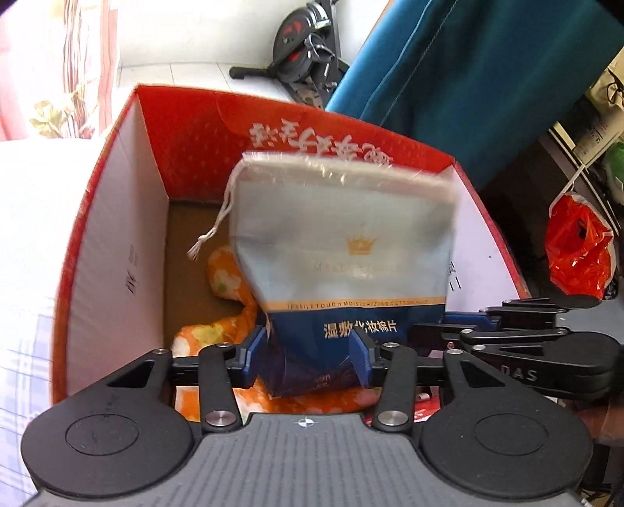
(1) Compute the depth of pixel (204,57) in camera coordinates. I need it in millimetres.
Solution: Roughly 1353mm.
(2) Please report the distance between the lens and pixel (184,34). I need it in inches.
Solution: Roughly 45.8in.
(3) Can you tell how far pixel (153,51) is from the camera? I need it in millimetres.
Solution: Roughly 1167mm.
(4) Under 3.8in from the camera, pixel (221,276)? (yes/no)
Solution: No.
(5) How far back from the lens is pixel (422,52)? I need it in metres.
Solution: Roughly 0.243m.
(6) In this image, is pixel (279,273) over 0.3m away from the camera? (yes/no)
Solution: No.
